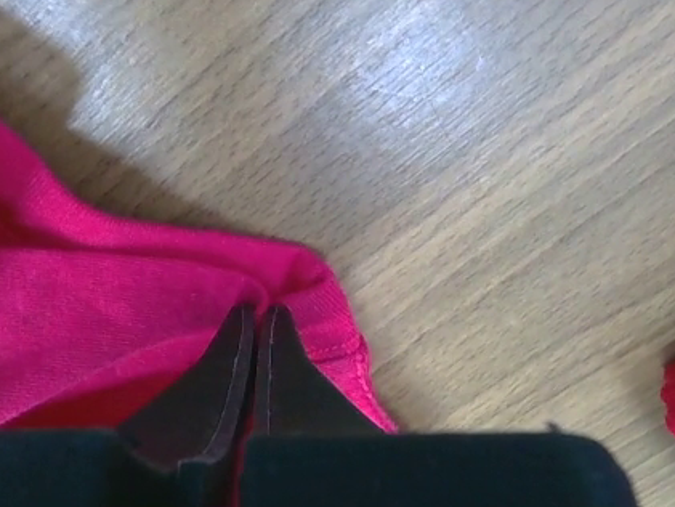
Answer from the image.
| larger camera distance pixel <549, 64> or pixel <15, 29> | pixel <549, 64> |
| pixel <396, 113> to pixel <15, 29> dist (cm) | 7.8 |
| viewer distance to pixel <504, 36> (cm) | 13.0 |
| real distance pixel <602, 209> to pixel <549, 64> (cm) | 4.0 |
| distance to pixel <396, 113> minus distance to pixel <178, 435> (cm) | 5.9 |
| pixel <528, 207> depth (cm) | 15.2 |
| dist pixel <528, 207> to pixel <504, 36> (cm) | 4.2 |
